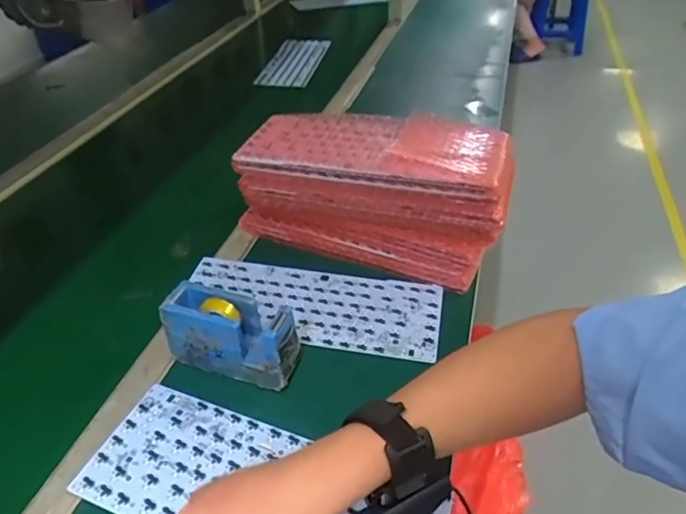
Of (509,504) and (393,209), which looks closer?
(393,209)

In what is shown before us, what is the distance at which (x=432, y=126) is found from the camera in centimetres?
65.9

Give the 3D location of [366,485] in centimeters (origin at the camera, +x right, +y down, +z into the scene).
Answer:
(1.5, 14.7, 35.0)

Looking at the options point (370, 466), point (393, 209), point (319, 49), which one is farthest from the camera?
point (319, 49)

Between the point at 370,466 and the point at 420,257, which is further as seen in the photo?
the point at 420,257

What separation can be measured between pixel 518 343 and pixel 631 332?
0.085 m

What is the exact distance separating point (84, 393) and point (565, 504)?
76.4 centimetres

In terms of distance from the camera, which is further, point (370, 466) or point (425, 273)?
point (425, 273)

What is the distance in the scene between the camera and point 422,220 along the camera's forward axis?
0.632 m

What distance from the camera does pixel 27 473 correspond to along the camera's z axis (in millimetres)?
853

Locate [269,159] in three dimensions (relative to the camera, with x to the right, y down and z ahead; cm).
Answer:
(-8.7, -11.5, 64.4)

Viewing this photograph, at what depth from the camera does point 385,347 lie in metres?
0.590

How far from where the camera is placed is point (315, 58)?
1.328m

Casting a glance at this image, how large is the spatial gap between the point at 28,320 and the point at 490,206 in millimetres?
717

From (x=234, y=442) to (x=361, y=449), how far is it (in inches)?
7.51

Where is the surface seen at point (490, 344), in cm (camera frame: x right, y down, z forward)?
(11.5, 6.8, 42.7)

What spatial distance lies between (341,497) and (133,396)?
0.287 meters

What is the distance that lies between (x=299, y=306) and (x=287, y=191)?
140mm

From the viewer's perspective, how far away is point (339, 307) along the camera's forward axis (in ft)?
2.099

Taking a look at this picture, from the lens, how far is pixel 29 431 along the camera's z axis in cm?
85.7

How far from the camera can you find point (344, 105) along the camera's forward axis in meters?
1.082

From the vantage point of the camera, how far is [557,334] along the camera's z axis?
0.427 m

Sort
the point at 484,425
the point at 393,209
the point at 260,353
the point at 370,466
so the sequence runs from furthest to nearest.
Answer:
the point at 393,209 > the point at 260,353 > the point at 484,425 > the point at 370,466
